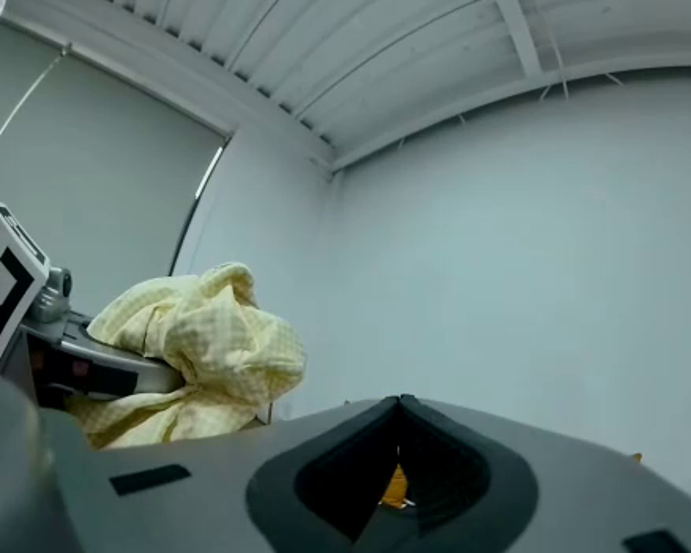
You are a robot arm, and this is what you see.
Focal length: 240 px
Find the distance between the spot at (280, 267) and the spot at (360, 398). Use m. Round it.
About 1.1m
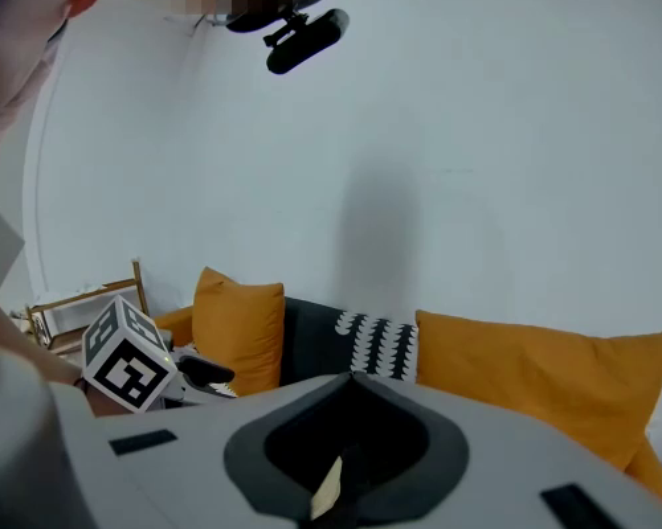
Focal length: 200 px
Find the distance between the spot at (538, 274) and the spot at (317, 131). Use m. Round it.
About 0.6m
